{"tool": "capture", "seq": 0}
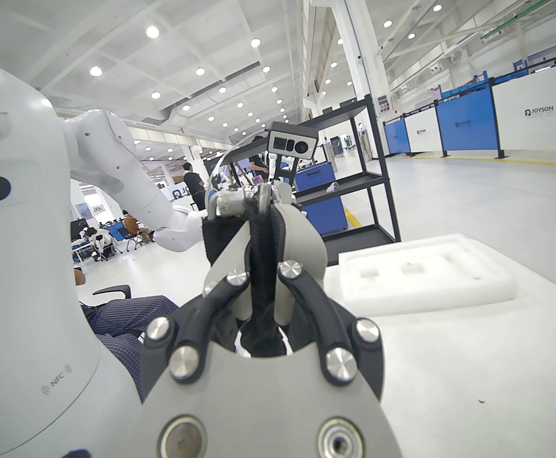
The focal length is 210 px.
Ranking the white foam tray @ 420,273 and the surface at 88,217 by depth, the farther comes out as the surface at 88,217.
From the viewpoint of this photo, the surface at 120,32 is 10.4 feet away.
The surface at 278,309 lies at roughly 0.3 feet from the camera.
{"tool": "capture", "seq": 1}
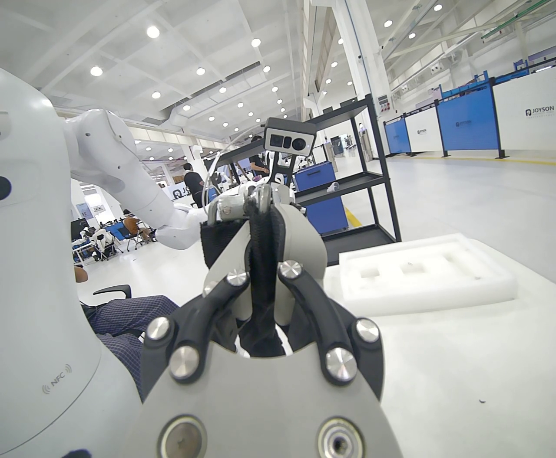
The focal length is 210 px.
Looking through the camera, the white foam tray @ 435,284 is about 1.2 feet away.
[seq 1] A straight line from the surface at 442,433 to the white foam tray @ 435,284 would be 0.8 feet long.
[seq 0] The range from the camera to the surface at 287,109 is 22.1 feet.
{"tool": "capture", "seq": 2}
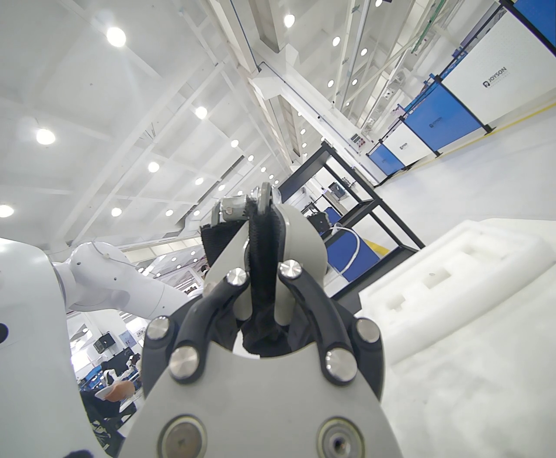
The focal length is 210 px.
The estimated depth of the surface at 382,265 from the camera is 3.8 feet.
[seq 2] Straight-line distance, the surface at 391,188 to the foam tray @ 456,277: 17.0 feet.
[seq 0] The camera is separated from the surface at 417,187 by 9.4 feet.
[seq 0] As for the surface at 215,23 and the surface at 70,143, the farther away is the surface at 215,23.
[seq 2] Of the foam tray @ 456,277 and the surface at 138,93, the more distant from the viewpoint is the surface at 138,93.
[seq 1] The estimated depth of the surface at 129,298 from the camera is 3.7 feet.
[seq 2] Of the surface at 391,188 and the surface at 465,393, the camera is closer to the surface at 465,393.
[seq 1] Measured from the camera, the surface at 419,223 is 6.4 feet away.
